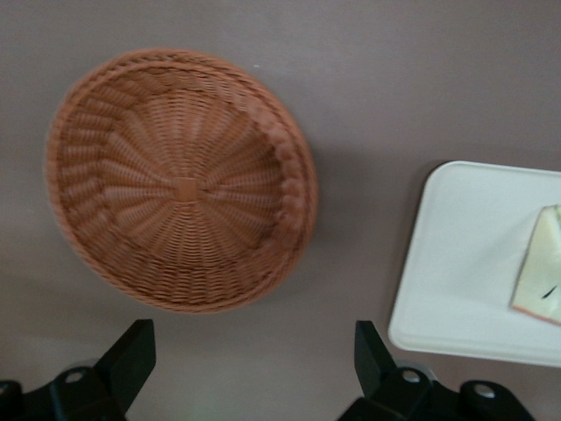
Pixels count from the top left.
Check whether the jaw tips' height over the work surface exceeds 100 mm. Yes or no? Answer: Yes
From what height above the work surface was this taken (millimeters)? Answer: 398 mm
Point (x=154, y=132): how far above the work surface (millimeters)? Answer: 17 mm
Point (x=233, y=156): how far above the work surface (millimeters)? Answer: 17 mm
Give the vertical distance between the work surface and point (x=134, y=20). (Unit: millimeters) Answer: 0 mm
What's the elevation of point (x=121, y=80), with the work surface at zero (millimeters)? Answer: 47 mm
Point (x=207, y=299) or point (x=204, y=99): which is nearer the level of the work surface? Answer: Point (x=204, y=99)
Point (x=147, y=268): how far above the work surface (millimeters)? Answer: 25 mm
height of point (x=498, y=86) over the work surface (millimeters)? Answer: 0 mm
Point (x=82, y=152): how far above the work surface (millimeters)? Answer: 34 mm
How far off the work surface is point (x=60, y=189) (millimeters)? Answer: 52 mm
